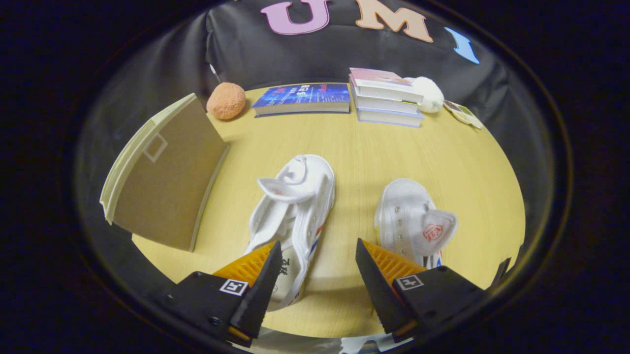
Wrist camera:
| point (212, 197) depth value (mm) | 250 |
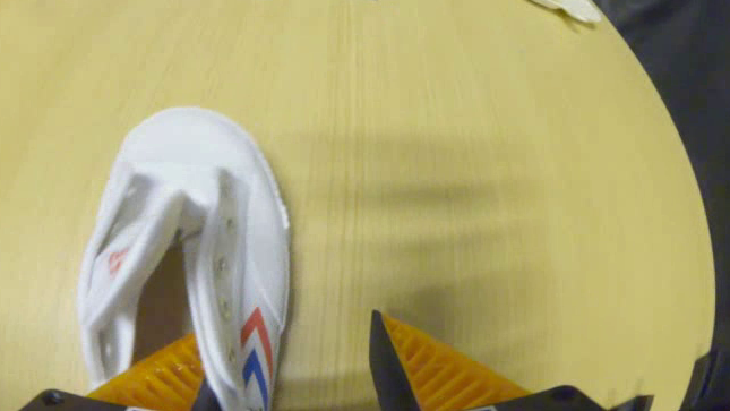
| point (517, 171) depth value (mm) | 250 |
